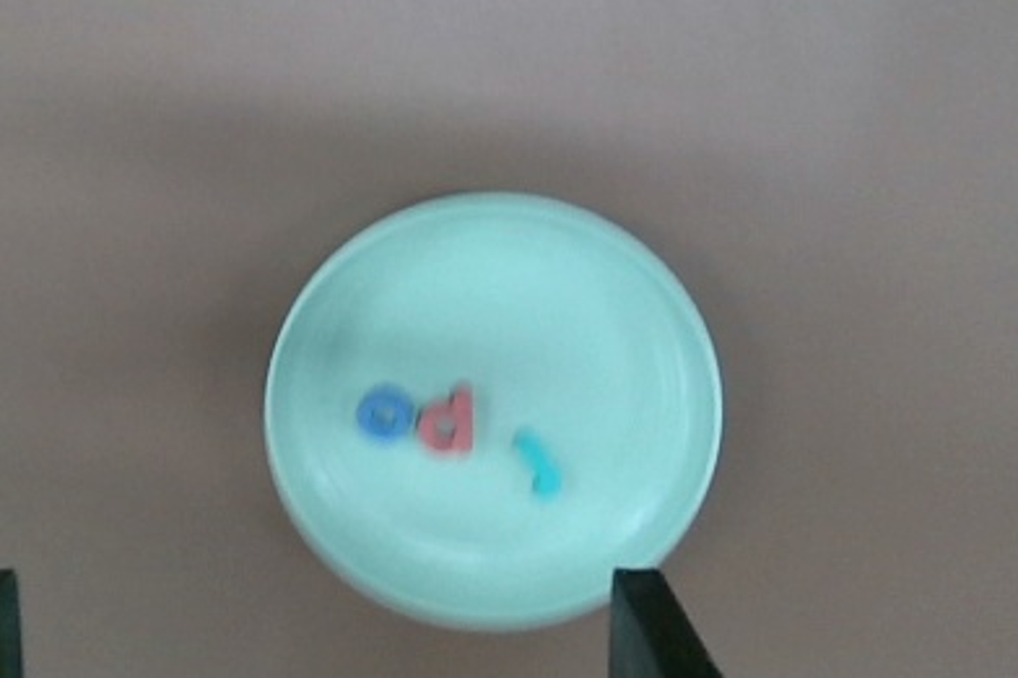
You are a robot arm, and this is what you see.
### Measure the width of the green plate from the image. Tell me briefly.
About 198 mm.

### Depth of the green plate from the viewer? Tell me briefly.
Its depth is about 449 mm.

